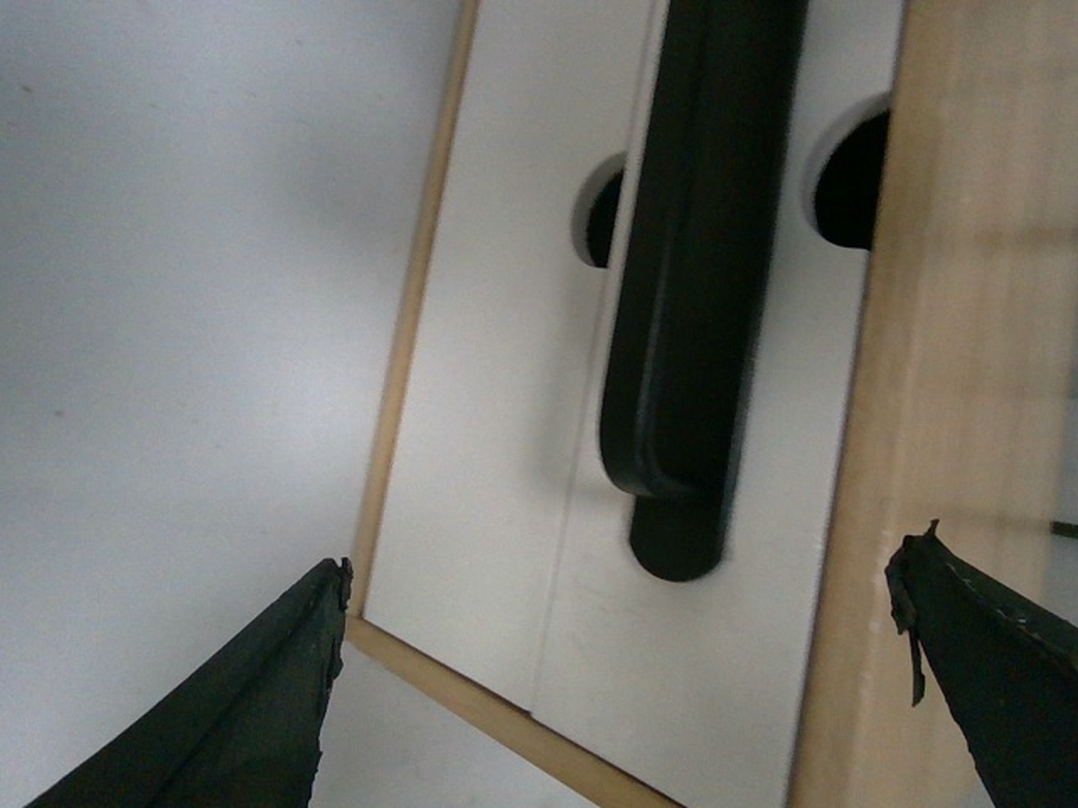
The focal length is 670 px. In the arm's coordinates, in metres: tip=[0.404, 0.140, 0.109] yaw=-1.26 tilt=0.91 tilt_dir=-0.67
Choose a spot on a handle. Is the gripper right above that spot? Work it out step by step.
Handle: pixel (694, 276)
Spot straight below the gripper: (148, 441)
Offset right in the picture: about 0.067 m
Offset up in the picture: about 0.052 m
Picture right, in the arm's axes = (cos(yaw), sin(yaw)) = (cos(-1.26), sin(-1.26)) = (0.306, -0.952)
Picture up, in the arm's axes = (-sin(yaw), cos(yaw)) = (0.952, 0.306)
Move = offset right * picture right + offset up * picture up = 0.067 * (0.306, -0.952) + 0.052 * (0.952, 0.306) = (0.070, -0.048) m
Goal = tip + move = (0.404, 0.140) + (0.070, -0.048) = (0.474, 0.092) m
Length of the move = sqrt(0.070^2 + (-0.048)^2) = 0.085 m
Lined up (within 0.02 m)? 0.085 >= 0.02, so no
